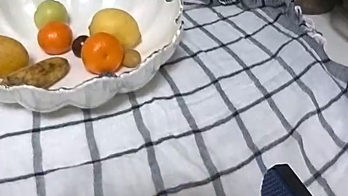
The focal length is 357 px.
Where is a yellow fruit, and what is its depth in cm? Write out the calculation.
Location: (115, 27)
Opposite edges: (92, 16), (140, 36)
Span in the image = √((140 - 92)² + (36 - 16)²) = 52 px
Actual span ≈ 6.5 cm
Depth = focal length · actual span / span in the image = 357 · 6.5 / 52 = 44.6 cm
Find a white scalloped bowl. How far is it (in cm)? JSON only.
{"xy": [158, 18], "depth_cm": 46.6}
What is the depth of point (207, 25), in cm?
53.1
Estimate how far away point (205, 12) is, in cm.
56.7
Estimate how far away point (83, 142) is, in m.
0.342
